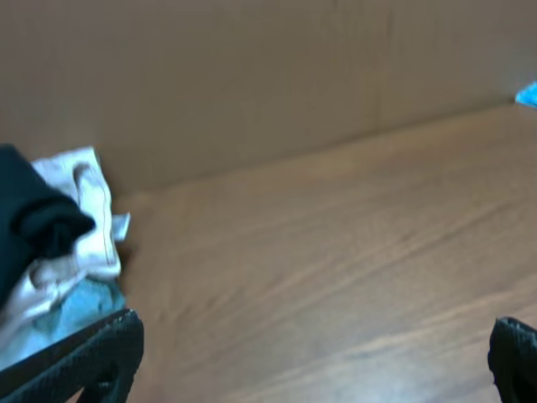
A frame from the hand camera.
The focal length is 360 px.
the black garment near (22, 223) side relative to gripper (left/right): left
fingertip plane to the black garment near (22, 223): 22.4 cm
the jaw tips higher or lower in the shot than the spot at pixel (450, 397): higher
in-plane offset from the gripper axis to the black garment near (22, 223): left 27.8 cm, then down 9.4 cm
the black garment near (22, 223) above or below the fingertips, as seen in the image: above
